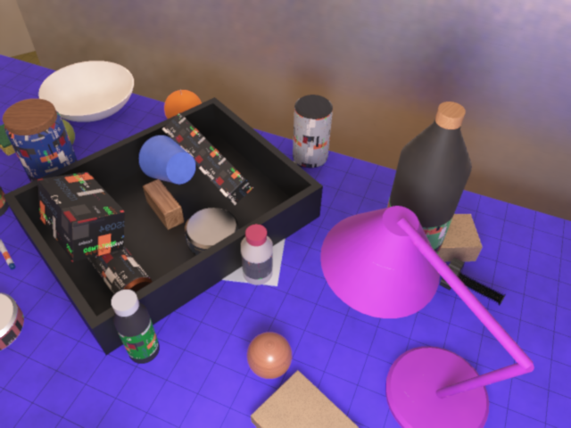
what is the distance from camera to the jar located at x=38, y=137 minus the distance to the ball located at x=269, y=355
(in cm) Roughly is fine. Format: JSON

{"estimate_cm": 15}

what is distance of the box located at x=460, y=240 to the camera
(in cm) Roughly is fine. Format: JSON

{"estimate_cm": 81}

distance camera the block located at x=163, y=204
(in cm) Roughly is fine. Format: JSON

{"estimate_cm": 85}

Estimate the distance from the camera to the point at x=170, y=251. (in cm) Roughly is fine. Format: JSON

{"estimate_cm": 84}

